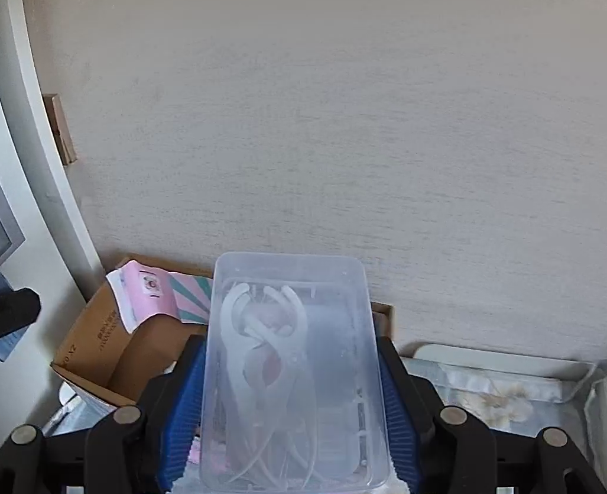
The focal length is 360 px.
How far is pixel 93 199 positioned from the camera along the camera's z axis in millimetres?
388

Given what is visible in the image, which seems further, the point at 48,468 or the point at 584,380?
the point at 584,380

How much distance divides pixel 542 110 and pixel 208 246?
0.343 meters

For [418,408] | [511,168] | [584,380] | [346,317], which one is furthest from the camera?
[584,380]

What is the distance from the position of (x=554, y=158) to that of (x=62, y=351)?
1.563ft

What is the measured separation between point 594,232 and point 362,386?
0.873ft

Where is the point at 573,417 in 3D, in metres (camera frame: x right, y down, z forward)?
(0.352, 0.218, 0.334)

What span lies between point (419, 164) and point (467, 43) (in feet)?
0.344

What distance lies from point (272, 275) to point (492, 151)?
0.212 m

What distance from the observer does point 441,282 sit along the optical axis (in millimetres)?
338

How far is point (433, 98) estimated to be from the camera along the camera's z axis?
0.241 meters

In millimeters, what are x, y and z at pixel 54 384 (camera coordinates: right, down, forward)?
(-314, 176, 359)

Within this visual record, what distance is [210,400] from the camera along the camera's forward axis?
4.26 inches

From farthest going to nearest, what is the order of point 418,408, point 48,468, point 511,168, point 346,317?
point 511,168, point 346,317, point 418,408, point 48,468

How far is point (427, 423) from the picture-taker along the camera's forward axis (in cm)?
7.9

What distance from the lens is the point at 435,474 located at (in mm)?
67

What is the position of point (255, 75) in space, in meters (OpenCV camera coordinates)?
(-0.036, -0.132, 0.257)

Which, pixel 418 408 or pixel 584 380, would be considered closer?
pixel 418 408

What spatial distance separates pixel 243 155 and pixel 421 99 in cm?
15.6

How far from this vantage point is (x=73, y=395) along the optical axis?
0.349 m

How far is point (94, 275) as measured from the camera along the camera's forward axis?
405mm

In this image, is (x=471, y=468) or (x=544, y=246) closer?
(x=471, y=468)

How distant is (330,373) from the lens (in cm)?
12.1
